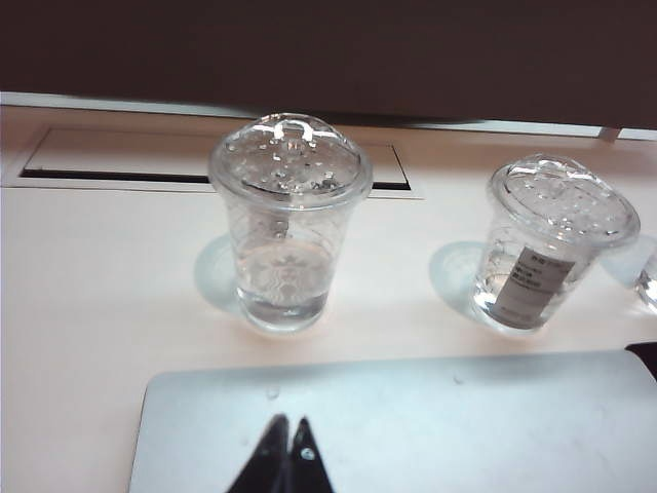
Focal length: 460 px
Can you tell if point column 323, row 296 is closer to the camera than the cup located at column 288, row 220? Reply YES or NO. NO
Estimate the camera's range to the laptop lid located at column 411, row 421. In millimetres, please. The range from the camera to the laptop lid located at column 411, row 421 is 269 mm.
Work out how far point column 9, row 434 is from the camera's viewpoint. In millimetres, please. From the viewpoint of this photo, point column 9, row 434 is 256 mm away.
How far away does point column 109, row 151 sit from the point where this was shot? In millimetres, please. From where the picture was taken, point column 109, row 151 is about 479 mm away.
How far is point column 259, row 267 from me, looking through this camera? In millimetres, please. From where the picture was taken, point column 259, row 267 is about 288 mm away.
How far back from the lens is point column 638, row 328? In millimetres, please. The depth of point column 638, row 328 is 379 mm.
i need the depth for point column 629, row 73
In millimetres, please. Along the camera's viewing axis, point column 629, row 73 is 576 mm out.
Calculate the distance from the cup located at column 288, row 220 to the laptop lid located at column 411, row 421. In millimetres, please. A string stretched from the cup located at column 288, row 220 to the laptop lid located at column 411, row 421 would measure 135 mm.
